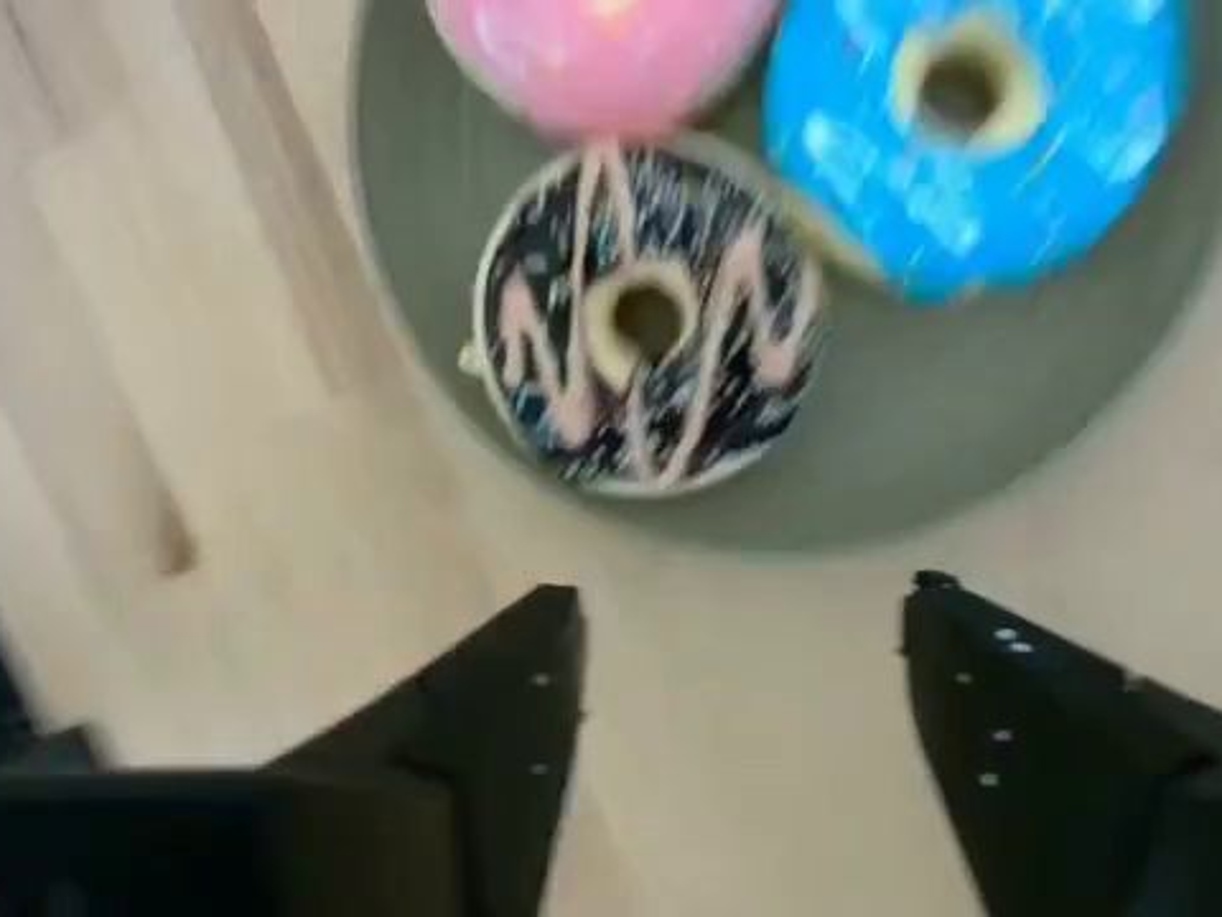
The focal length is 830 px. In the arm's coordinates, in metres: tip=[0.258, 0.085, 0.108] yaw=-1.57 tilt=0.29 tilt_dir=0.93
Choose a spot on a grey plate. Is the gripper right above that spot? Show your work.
Grey plate: pixel (1118, 357)
Going straight down, the gripper lands at: (801, 464)
Offset right in the picture: about 0.069 m
Offset up in the picture: about 0.029 m
Picture right, in the arm's axes = (cos(yaw), sin(yaw)) = (cos(-1.57), sin(-1.57)) = (0.001, -1.000)
Picture up, in the arm's axes = (-sin(yaw), cos(yaw)) = (1.000, 0.001)
Move = offset right * picture right + offset up * picture up = 0.069 * (0.001, -1.000) + 0.029 * (1.000, 0.001) = (0.029, -0.069) m
Target = tip + move = (0.258, 0.085) + (0.029, -0.069) = (0.287, 0.016) m
Distance to move = sqrt(0.029^2 + (-0.069)^2) = 0.075 m
Lined up (within 0.02 m)? 0.075 >= 0.02, so no
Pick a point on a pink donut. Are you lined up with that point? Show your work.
Pink donut: pixel (604, 52)
Going straight down, the gripper lands at: (801, 464)
Offset right in the picture: about -0.042 m
Offset up in the picture: about 0.092 m
Picture right, in the arm's axes = (cos(yaw), sin(yaw)) = (cos(-1.57), sin(-1.57)) = (0.001, -1.000)
Picture up, in the arm's axes = (-sin(yaw), cos(yaw)) = (1.000, 0.001)
Move = offset right * picture right + offset up * picture up = -0.042 * (0.001, -1.000) + 0.092 * (1.000, 0.001) = (0.092, 0.042) m
Target = tip + move = (0.258, 0.085) + (0.092, 0.042) = (0.350, 0.127) m
Distance to move = sqrt(0.092^2 + 0.042^2) = 0.101 m
Lined up (within 0.02 m)? 0.101 >= 0.02, so no
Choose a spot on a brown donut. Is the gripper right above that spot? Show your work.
Brown donut: pixel (647, 322)
Going straight down, the gripper lands at: (801, 464)
Offset right in the picture: about -0.034 m
Offset up in the picture: about 0.035 m
Picture right, in the arm's axes = (cos(yaw), sin(yaw)) = (cos(-1.57), sin(-1.57)) = (0.001, -1.000)
Picture up, in the arm's axes = (-sin(yaw), cos(yaw)) = (1.000, 0.001)
Move = offset right * picture right + offset up * picture up = -0.034 * (0.001, -1.000) + 0.035 * (1.000, 0.001) = (0.035, 0.034) m
Target = tip + move = (0.258, 0.085) + (0.035, 0.034) = (0.293, 0.119) m
Distance to move = sqrt(0.035^2 + 0.034^2) = 0.049 m
Lined up (within 0.02 m)? 0.049 >= 0.02, so no
